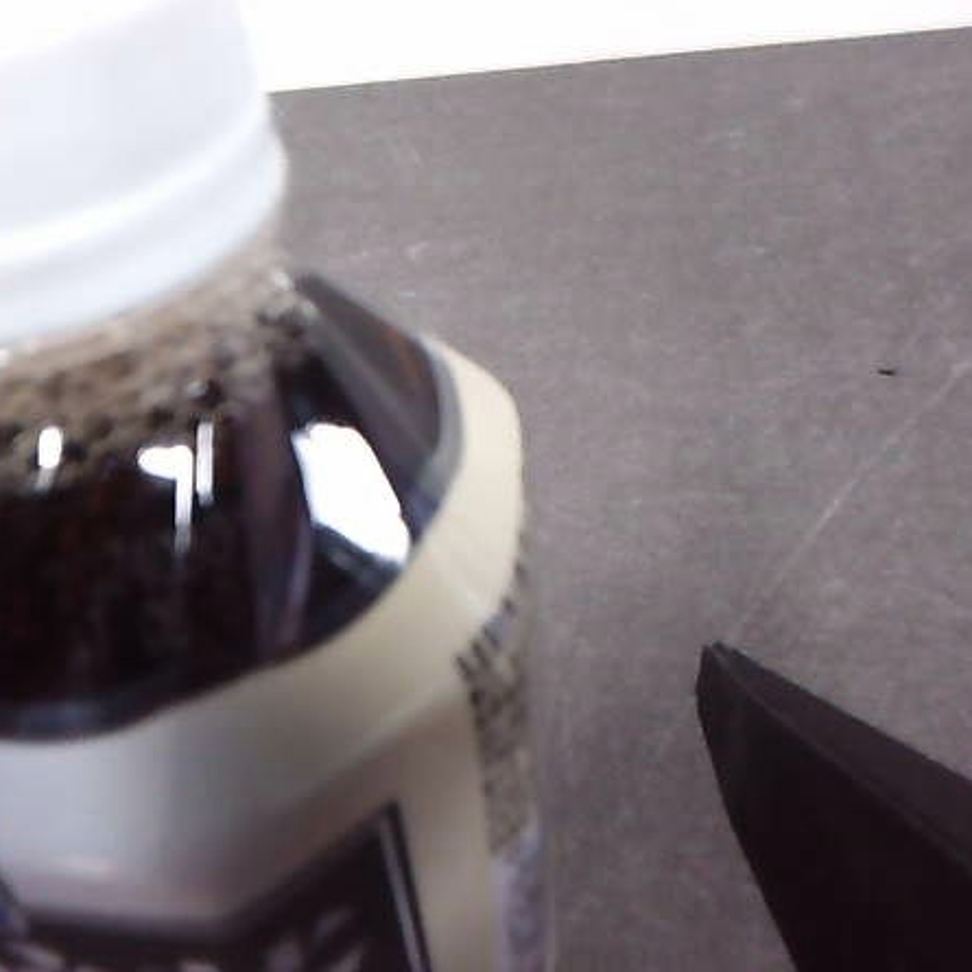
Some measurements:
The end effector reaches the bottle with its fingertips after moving 14 millimeters to the left, 37 millimeters up and 46 millimeters back.
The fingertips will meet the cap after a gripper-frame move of 25 millimeters to the left, 68 millimeters up and 32 millimeters back.
